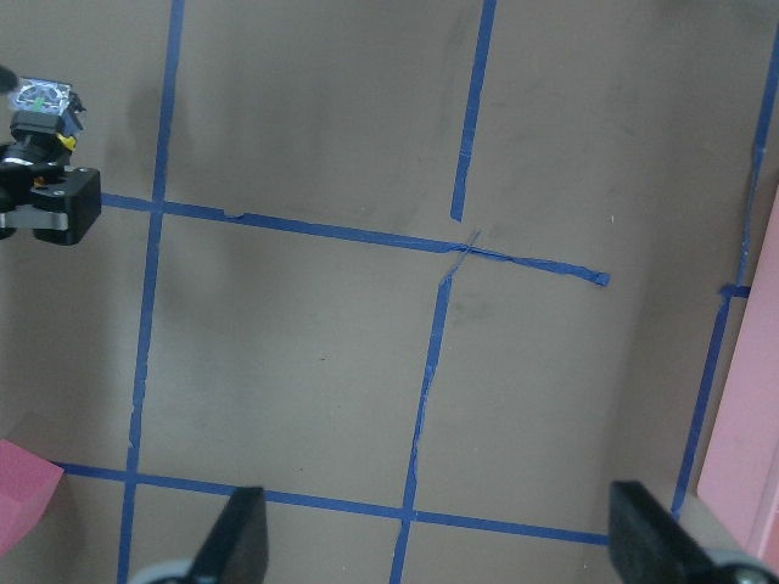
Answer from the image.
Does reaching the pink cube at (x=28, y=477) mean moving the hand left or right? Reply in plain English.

Relative to the end effector, the pink cube at (x=28, y=477) falls on the left.

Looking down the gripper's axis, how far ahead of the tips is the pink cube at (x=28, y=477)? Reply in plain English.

Ignoring sideways offset, the pink cube at (x=28, y=477) is ahead of the fingertips along the gripper's pointing direction by 28.5 centimeters.

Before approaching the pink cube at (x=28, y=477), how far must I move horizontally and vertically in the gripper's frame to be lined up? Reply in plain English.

The alignment correction needed for the pink cube at (x=28, y=477) in the gripper's frame is 31.2 centimeters to the left and 12.3 centimeters down.

